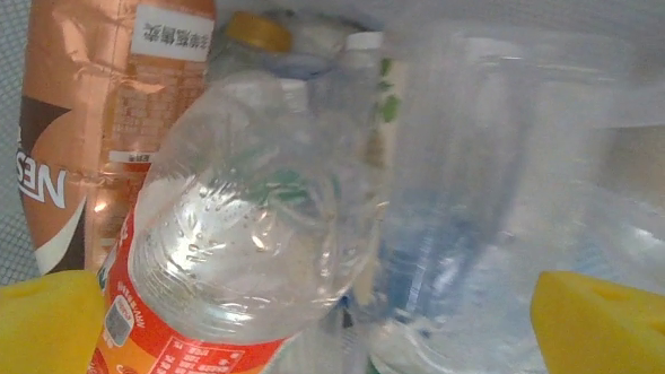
* **the brown coffee bottle located at (89, 118) camera range (cm):** 12.9
* **offset from gripper axis to the brown coffee bottle located at (89, 118) (cm):** left 6.6 / up 1.9
